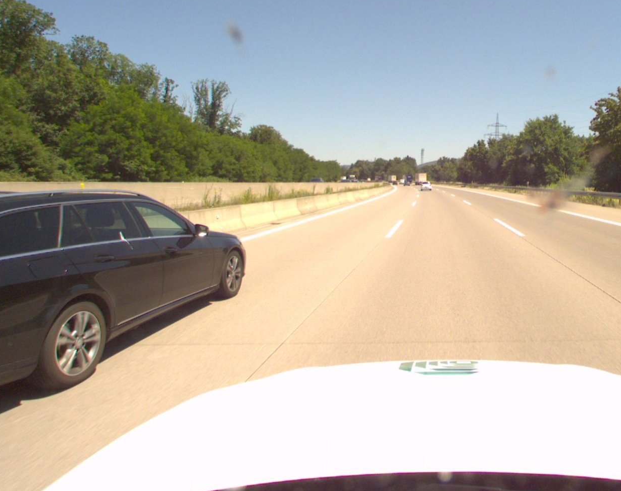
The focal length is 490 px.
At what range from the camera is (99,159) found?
51.4 metres

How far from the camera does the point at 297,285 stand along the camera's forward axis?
773cm

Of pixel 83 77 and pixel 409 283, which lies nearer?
pixel 409 283

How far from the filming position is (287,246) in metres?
12.5

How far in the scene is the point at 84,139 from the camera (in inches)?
1969

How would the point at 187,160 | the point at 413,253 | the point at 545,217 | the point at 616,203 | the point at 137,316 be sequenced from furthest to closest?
the point at 187,160 > the point at 616,203 > the point at 545,217 > the point at 413,253 > the point at 137,316

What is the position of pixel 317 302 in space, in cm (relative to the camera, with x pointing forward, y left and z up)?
(654, -15, -70)

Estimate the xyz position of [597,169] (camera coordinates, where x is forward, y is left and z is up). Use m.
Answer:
(34.86, -23.02, 5.73)

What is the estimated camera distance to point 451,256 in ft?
31.5

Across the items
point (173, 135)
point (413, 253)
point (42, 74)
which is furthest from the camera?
point (173, 135)

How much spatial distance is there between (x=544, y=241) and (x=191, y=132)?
5890 centimetres

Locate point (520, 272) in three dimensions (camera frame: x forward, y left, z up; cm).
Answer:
(742, -338, -48)

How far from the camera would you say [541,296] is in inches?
230

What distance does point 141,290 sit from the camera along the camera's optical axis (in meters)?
5.25

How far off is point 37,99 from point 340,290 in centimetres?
5219

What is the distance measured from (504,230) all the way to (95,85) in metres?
50.8

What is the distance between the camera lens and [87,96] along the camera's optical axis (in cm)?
5323

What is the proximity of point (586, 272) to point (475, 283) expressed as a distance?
77.5 inches

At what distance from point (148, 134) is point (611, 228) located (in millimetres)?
51713

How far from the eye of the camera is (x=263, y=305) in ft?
21.9

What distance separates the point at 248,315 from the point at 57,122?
51.8 meters

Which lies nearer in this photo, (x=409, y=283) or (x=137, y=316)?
(x=137, y=316)

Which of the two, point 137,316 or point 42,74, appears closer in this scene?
point 137,316
